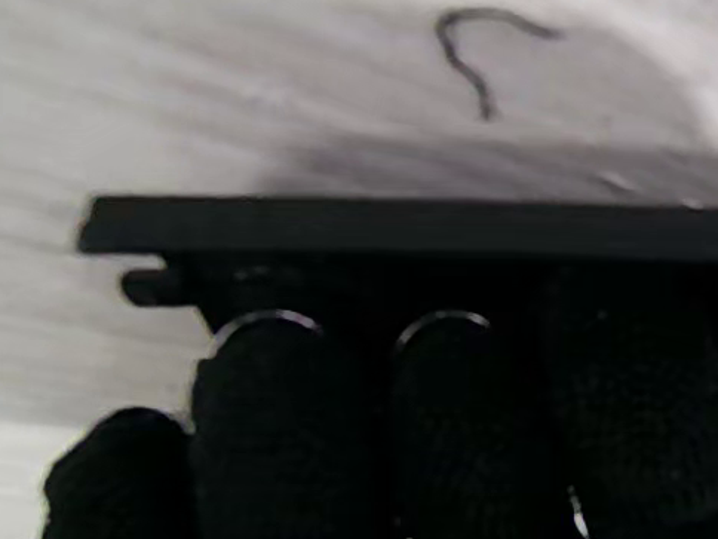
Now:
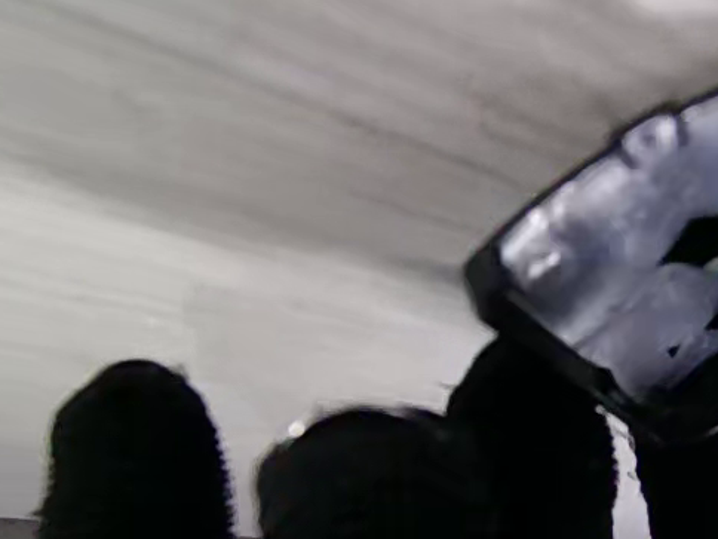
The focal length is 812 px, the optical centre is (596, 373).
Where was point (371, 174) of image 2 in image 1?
out of view
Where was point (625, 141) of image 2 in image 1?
moved
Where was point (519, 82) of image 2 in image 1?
out of view
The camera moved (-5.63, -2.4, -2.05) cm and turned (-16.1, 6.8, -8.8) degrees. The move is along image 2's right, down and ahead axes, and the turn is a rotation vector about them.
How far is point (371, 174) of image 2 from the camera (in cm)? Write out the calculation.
Same point in image 1: out of view, so can't triangulate
Depth ≈ 8.0 cm
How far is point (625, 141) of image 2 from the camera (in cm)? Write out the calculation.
Same point in image 1: it moved, so can't triangulate
Depth ≈ 7.4 cm
